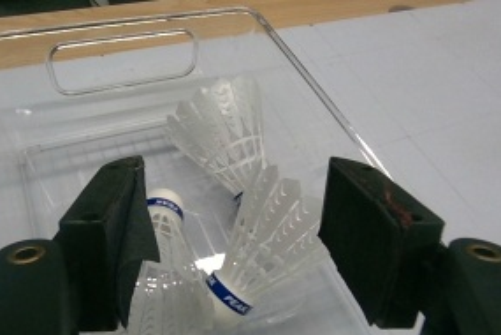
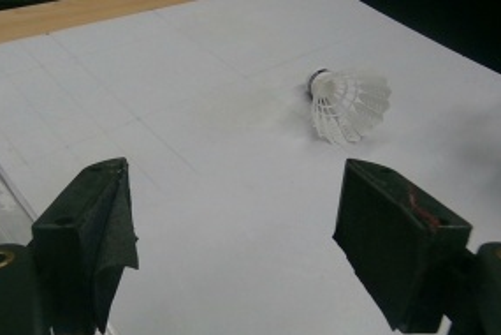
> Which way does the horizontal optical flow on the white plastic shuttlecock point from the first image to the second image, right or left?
right
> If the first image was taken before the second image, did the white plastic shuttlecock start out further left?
yes
